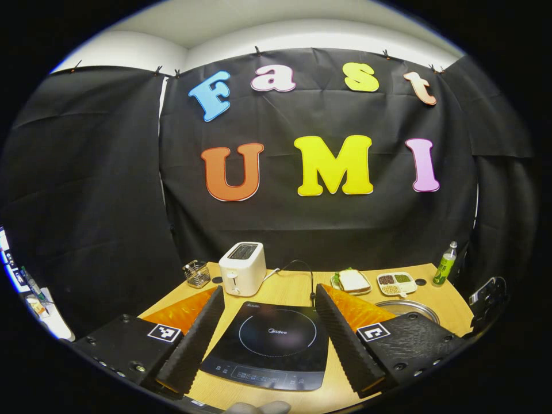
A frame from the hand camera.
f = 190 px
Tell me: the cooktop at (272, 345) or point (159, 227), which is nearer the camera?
The cooktop at (272, 345).

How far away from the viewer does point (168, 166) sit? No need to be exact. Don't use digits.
Eight hundred forty-two millimetres.

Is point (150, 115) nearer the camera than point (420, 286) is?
No.

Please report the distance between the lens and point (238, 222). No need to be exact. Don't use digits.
Eight hundred forty-six millimetres.

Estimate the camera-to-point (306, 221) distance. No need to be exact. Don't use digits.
Eight hundred eight millimetres.

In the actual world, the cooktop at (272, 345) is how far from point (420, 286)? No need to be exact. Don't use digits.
Five hundred sixty-three millimetres.

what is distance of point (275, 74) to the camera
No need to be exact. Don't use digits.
Six hundred eighty-nine millimetres.

